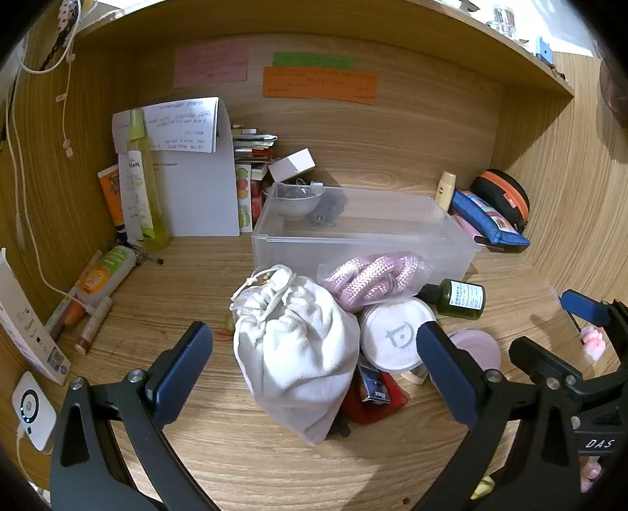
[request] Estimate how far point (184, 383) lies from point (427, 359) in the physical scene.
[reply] 9.9 cm
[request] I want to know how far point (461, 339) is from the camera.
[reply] 15.4 cm
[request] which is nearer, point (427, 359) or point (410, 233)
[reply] Point (427, 359)
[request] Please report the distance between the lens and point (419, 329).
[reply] 10.4 cm
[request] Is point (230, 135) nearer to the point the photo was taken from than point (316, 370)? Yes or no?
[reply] No
